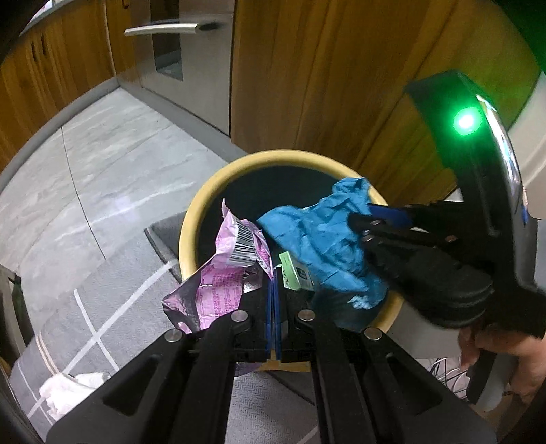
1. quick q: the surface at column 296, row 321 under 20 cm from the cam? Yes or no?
Yes
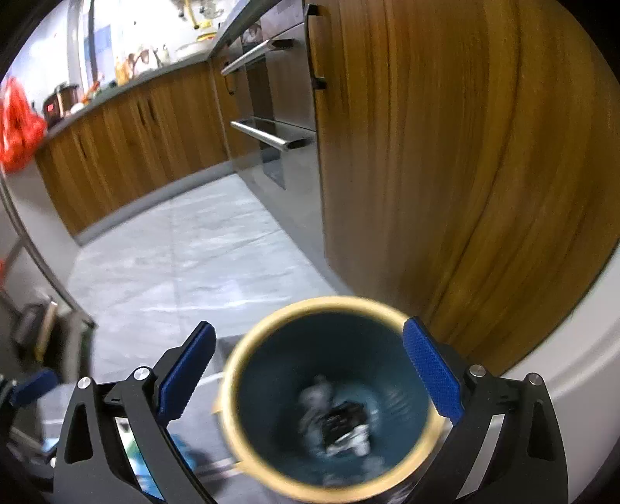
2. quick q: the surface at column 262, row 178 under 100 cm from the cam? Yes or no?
Yes
